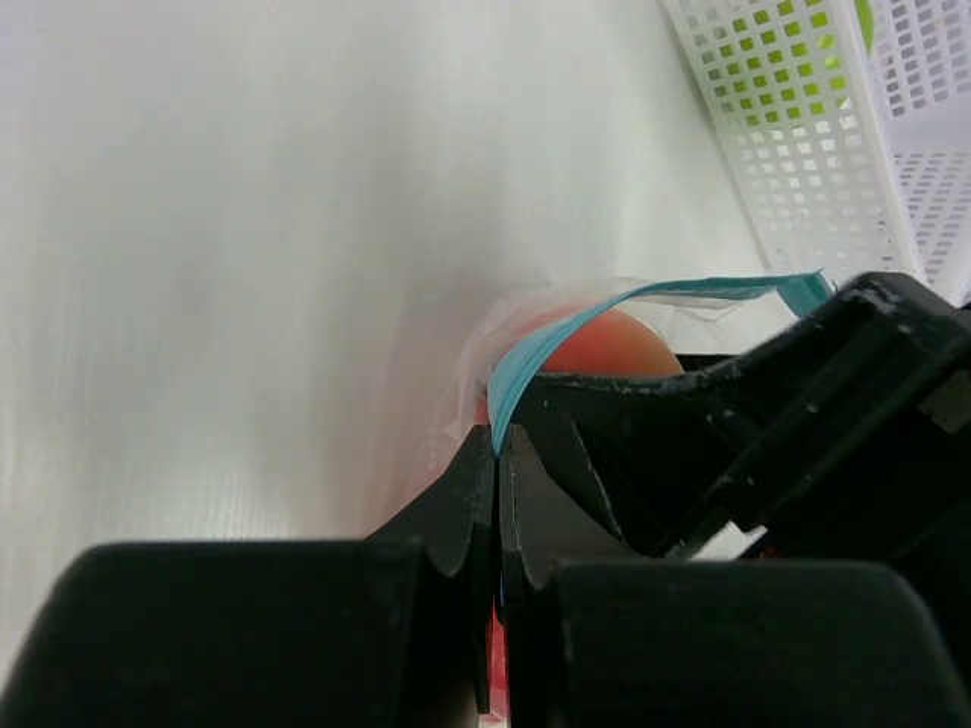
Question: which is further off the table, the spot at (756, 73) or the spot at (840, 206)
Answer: The spot at (840, 206)

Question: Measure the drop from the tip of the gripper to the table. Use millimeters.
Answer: 99 mm

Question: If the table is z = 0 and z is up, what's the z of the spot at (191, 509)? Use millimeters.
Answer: 0 mm

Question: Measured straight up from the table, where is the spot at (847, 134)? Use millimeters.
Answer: 87 mm

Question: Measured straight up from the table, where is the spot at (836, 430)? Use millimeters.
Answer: 172 mm

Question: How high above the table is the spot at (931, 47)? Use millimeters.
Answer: 60 mm

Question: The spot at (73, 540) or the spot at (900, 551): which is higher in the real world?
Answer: The spot at (900, 551)

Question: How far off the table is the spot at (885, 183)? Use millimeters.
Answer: 100 mm

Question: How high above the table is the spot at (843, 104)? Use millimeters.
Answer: 90 mm

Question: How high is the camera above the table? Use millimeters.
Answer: 216 mm

